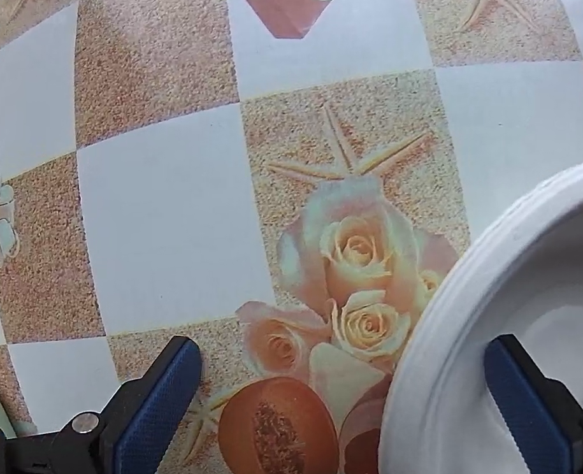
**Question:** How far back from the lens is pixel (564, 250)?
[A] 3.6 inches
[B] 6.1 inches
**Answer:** A

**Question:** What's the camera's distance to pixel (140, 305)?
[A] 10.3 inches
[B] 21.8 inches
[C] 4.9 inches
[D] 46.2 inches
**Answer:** C

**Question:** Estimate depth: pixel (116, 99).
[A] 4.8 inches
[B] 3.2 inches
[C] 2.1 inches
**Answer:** A

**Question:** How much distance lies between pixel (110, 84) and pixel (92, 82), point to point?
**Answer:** 0.3 inches

